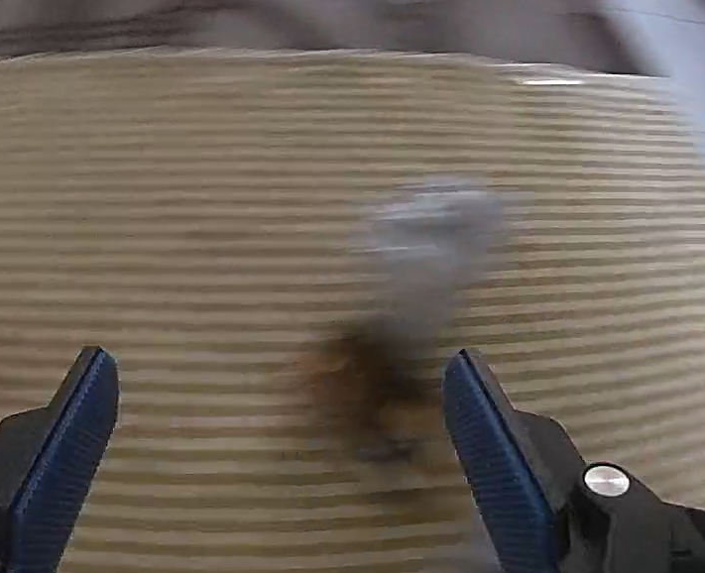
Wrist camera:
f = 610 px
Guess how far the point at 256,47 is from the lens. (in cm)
roughly 37.3 cm
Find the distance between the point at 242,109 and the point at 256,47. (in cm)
roughly 6.1 cm
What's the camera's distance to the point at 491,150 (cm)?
roughly 35.1 cm
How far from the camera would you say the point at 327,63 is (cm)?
roughly 37.0 cm
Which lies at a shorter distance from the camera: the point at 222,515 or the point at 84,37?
the point at 222,515
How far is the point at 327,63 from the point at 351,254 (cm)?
roughly 14.3 cm
